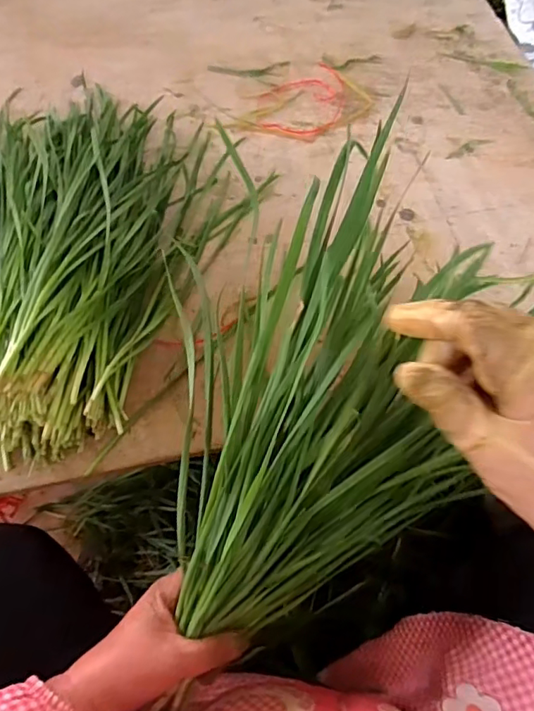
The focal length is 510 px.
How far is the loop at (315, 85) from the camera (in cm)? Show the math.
Opposite edges: (258, 130), (345, 85)
Real size ≈ 12.6 cm
Apparent size = √((345 − 258)² + (130 − 85)²) = 98 px
Distance from the camera = focal length × real size / apparent size = 510 × 12.6 / 98 = 65.6 cm
